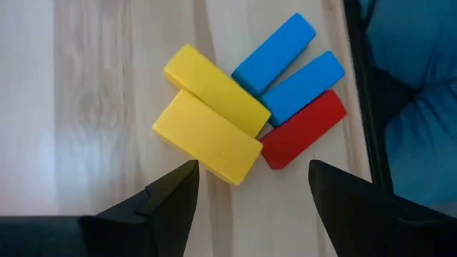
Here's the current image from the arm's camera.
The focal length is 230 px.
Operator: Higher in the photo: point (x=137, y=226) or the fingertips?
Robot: In the photo, the fingertips appear higher than point (x=137, y=226).
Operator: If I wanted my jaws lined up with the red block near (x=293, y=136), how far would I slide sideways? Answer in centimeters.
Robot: Looks like 3.4 cm to the right.
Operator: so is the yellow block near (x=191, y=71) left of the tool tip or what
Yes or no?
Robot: yes
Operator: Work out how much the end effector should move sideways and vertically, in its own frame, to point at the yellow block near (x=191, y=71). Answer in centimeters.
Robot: You'd move 3.6 cm to the left and 4.0 cm up.
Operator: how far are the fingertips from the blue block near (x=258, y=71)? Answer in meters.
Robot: roughly 0.083 m
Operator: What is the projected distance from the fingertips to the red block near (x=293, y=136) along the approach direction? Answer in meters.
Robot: It's 0.057 m.
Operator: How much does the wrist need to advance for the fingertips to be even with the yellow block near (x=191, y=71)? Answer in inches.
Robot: About 2.3 in, forward only.
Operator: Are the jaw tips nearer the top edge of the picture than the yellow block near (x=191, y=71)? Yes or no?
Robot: No.
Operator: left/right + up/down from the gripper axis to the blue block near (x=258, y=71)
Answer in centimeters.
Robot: To line the gripper up with the blue block near (x=258, y=71) in its own frame, it should move 0.9 cm to the right and 3.9 cm up.
